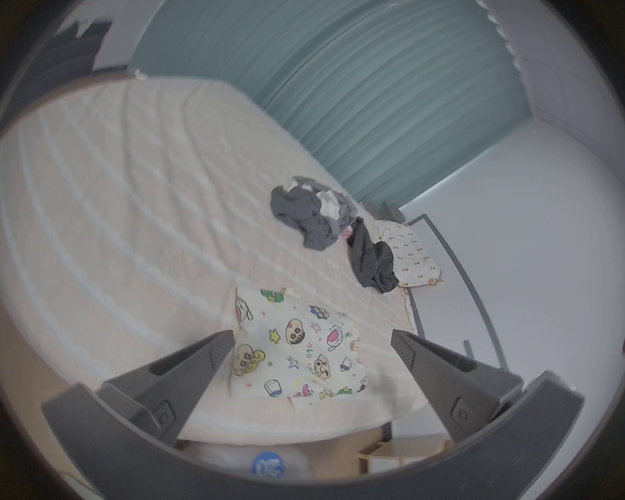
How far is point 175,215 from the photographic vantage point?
253 mm

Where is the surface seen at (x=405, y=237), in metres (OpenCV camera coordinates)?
(0.780, -0.104, 1.304)

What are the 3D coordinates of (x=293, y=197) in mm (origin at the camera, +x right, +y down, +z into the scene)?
(-59, -166, 513)

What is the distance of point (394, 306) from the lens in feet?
2.703

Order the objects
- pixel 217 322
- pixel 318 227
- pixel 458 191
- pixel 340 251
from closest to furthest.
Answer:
pixel 217 322 → pixel 318 227 → pixel 340 251 → pixel 458 191

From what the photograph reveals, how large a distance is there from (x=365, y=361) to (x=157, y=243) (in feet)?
1.856

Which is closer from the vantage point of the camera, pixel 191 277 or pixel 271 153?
pixel 191 277

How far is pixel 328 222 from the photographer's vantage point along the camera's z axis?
1.791 ft

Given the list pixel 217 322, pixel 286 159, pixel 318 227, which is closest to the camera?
pixel 217 322

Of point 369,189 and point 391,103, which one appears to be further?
point 369,189

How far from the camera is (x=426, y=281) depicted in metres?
1.037

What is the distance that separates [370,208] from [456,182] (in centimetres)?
96.4

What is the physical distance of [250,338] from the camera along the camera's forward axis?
0.729 feet

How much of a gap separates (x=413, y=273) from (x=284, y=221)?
3.208ft

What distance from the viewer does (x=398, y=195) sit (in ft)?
5.523

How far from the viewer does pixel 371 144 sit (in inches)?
51.12

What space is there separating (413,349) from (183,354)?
0.108 m

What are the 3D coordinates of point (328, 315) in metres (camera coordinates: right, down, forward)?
(0.039, 0.151, 0.373)

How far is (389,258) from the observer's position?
29.27 inches

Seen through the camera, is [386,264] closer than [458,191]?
Yes

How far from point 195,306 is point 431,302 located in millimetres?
1319

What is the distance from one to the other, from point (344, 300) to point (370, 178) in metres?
1.411

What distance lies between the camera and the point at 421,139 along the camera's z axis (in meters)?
1.207
